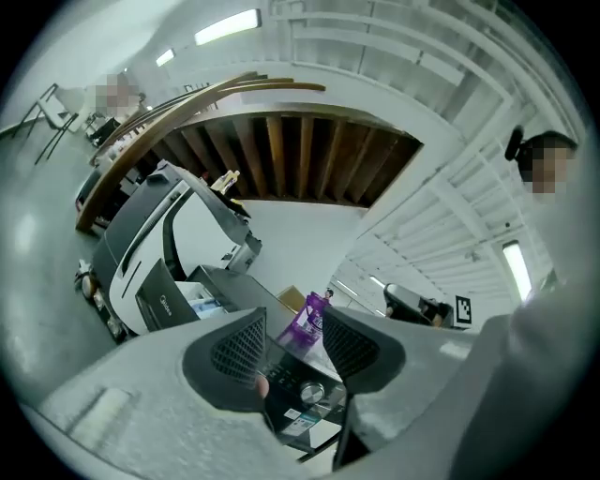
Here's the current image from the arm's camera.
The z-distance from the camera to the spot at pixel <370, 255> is 3140 millimeters.
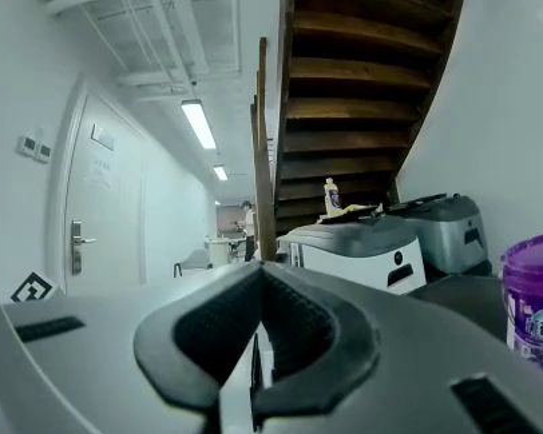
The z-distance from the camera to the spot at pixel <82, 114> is 971 millimeters.
